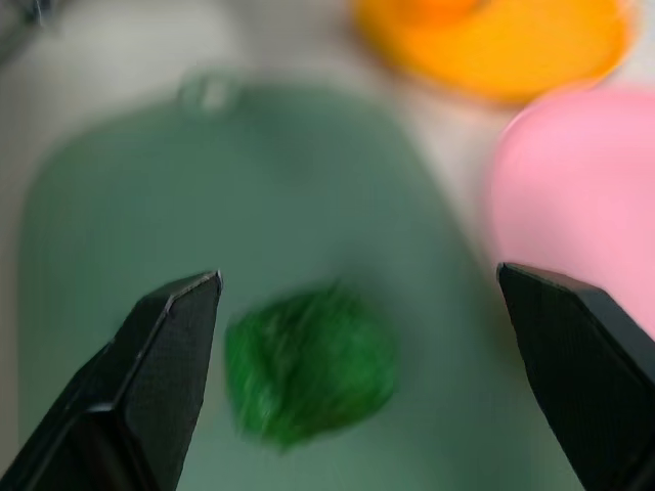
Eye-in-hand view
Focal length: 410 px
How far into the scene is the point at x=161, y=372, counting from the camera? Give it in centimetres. The depth is 6.6 centimetres.
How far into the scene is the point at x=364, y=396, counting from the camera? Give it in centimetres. The depth is 14.1 centimetres.
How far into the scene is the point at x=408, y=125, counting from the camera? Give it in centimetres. The depth is 24.9 centimetres.
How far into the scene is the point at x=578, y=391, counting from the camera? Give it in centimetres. The depth is 7.0 centimetres.
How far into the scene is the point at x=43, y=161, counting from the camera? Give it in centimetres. The depth is 21.9 centimetres.
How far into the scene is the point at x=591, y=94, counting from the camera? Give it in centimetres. The depth is 25.1 centimetres.
